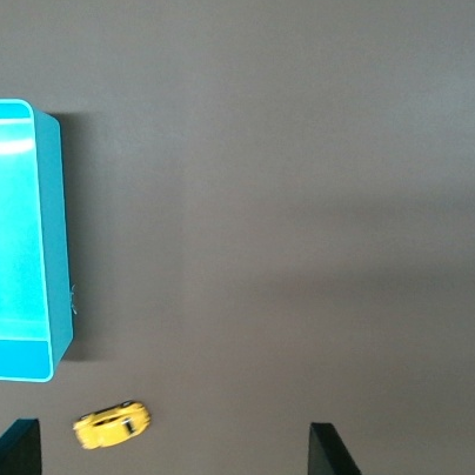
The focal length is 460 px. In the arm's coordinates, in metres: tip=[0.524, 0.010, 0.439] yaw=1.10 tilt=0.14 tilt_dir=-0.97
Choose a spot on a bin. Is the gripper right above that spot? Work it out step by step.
Bin: at (54, 247)
Going straight down, the gripper lands at: (218, 254)
Offset right in the picture ~ -0.199 m
Offset up in the picture ~ 0.019 m
Picture right, in the arm's axes = (cos(yaw), sin(yaw)) = (cos(1.10), sin(1.10)) = (0.454, 0.891)
Picture up, in the arm's axes = (-sin(yaw), cos(yaw)) = (-0.891, 0.454)
Move = offset right * picture right + offset up * picture up = -0.199 * (0.454, 0.891) + 0.019 * (-0.891, 0.454) = (-0.107, -0.169) m
Goal = tip + move = (0.524, 0.010) + (-0.107, -0.169) = (0.417, -0.159) m
Length of the move = sqrt((-0.107)**2 + (-0.169)**2) = 0.200 m
Lined up (within 0.02 m)? 0.200 >= 0.02, so no
